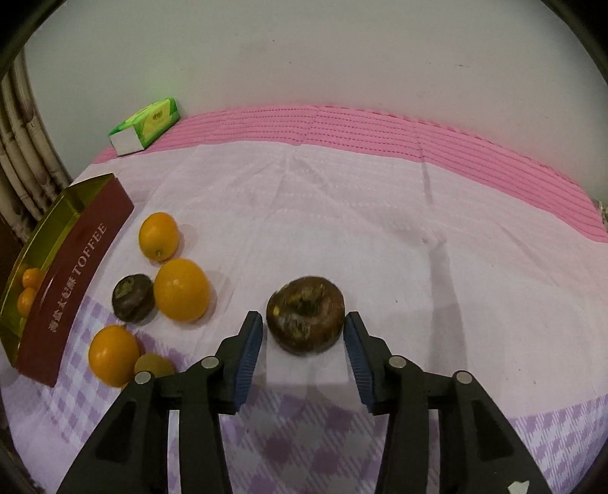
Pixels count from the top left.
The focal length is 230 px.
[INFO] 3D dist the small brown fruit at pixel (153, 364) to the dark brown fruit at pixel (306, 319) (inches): 3.6
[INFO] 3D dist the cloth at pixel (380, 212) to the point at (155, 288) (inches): 6.7
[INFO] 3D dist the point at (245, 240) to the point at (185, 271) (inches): 2.3
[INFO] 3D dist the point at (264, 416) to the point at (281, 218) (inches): 5.5
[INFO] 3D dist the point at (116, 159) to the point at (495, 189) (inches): 25.1
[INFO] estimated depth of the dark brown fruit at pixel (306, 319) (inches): 4.3
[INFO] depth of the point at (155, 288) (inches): 4.7
